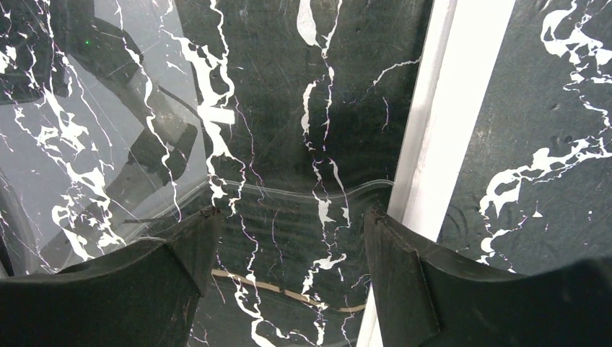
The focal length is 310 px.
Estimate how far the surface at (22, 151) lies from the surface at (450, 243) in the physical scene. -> Best guess: 10.9 in.
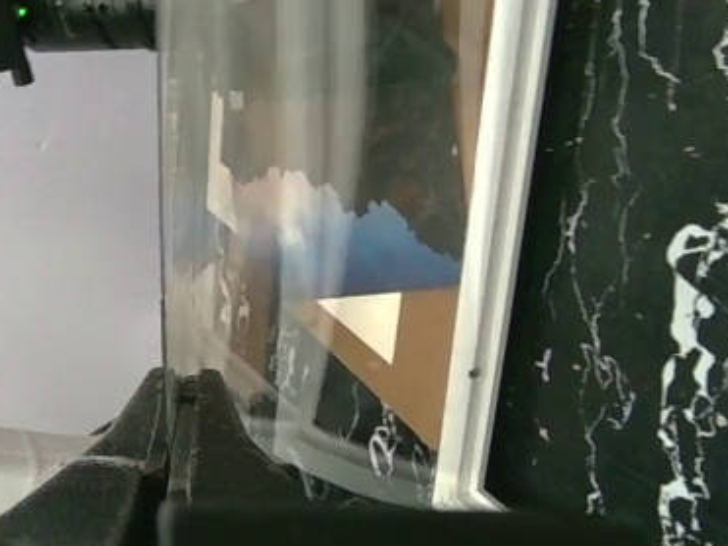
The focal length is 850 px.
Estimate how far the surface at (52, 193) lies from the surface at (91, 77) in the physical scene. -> Best guess: 4.6 in.
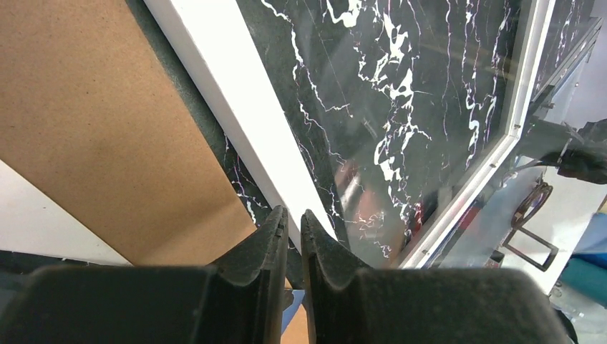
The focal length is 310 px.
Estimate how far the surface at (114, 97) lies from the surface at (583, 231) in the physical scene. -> Best guess: 116.4 in.
